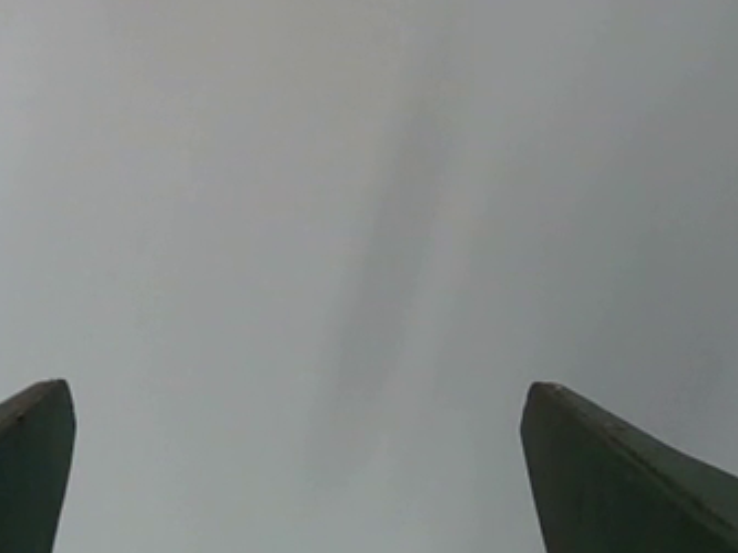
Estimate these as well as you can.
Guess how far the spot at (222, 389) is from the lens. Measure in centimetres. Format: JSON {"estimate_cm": 38.4}
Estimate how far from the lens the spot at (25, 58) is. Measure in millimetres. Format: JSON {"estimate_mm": 474}
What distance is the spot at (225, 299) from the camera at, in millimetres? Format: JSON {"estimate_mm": 391}
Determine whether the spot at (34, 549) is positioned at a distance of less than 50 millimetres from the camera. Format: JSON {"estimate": false}
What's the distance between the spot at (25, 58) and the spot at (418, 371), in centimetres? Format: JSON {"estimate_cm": 29.7}
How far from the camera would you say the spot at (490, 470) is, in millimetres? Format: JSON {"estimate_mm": 329}
